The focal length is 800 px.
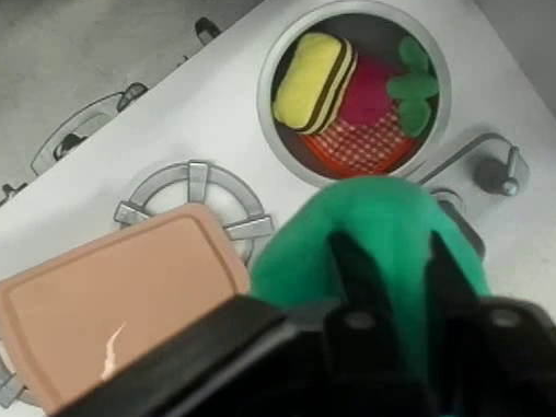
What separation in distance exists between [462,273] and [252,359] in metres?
0.051

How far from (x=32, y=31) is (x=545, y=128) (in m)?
0.736

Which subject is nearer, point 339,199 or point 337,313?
point 337,313

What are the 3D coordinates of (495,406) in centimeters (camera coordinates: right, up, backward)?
(3.1, -2.9, -11.7)

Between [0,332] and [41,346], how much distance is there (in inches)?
1.48

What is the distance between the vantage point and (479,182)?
67.8 cm

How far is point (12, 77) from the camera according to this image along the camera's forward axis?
113.2 centimetres

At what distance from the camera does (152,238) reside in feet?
2.265

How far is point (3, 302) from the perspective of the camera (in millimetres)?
703

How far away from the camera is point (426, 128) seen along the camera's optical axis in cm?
69.5

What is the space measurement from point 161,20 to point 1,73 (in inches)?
9.53

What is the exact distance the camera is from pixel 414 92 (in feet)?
2.265

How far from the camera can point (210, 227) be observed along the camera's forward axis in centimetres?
68.5

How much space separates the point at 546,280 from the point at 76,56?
2.443 ft

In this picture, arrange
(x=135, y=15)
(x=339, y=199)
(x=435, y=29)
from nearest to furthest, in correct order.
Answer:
(x=339, y=199), (x=435, y=29), (x=135, y=15)

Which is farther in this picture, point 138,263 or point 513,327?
point 138,263

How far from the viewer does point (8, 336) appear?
0.708 meters

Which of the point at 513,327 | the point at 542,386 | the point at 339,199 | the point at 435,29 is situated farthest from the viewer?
the point at 435,29

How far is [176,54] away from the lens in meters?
1.126

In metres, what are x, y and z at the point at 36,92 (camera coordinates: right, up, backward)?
(-0.346, 0.166, -1.137)

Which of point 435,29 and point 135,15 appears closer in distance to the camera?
point 435,29

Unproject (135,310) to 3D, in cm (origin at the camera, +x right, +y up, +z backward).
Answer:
(-12.6, -9.0, -70.5)

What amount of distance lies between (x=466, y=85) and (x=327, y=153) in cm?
13.1
